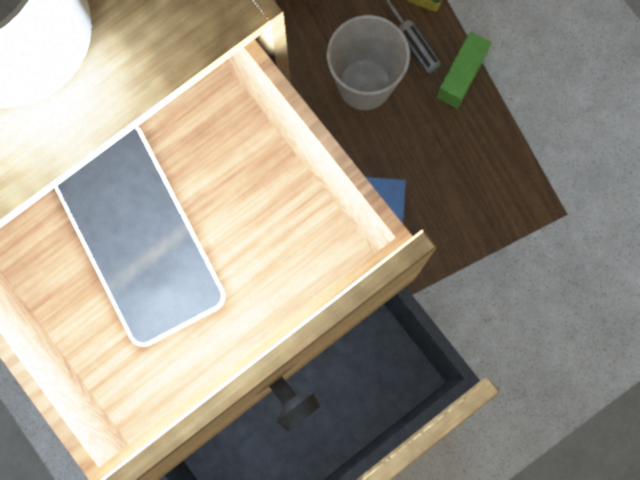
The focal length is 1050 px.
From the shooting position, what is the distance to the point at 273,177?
713 mm

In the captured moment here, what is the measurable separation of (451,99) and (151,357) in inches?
24.58

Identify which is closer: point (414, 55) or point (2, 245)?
point (2, 245)

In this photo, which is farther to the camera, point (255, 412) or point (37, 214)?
point (255, 412)

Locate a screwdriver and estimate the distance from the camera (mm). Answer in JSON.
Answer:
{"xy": [418, 43], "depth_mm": 1220}

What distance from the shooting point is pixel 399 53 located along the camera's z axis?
116.0 centimetres

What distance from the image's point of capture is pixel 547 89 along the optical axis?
1.233 meters

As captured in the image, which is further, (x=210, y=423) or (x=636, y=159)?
(x=636, y=159)

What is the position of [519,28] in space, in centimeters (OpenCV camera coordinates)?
(23.6, -25.1, 124.4)

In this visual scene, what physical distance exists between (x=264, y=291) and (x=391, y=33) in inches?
20.87

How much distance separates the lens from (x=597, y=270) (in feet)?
3.934

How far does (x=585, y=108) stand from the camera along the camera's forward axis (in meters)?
1.229

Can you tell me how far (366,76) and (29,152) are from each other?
0.722m

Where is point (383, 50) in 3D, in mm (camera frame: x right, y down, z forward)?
(72, -216, 1195)

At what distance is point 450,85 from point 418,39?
7.2 cm

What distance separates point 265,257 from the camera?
70.5 centimetres

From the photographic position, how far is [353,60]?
1227 mm

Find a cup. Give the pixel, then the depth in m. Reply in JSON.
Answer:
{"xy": [367, 60], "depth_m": 1.234}

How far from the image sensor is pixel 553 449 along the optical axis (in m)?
2.030
